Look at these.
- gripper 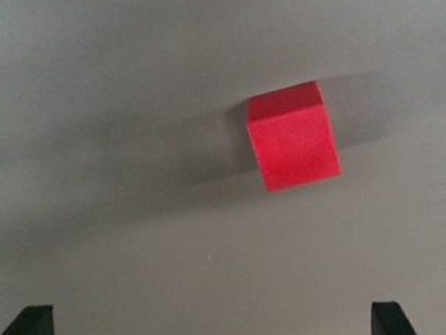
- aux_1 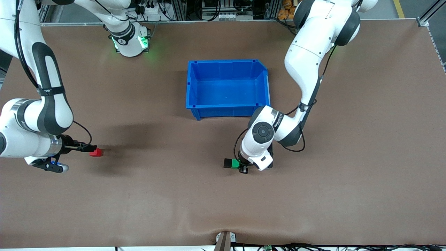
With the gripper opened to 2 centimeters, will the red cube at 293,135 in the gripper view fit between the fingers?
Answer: No
